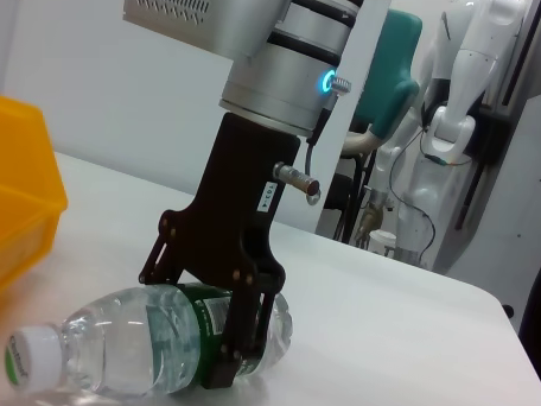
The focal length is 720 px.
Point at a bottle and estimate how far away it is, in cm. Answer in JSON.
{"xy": [140, 342], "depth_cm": 38.1}
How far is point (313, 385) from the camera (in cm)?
47.6
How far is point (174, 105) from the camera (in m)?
0.823
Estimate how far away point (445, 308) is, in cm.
67.9
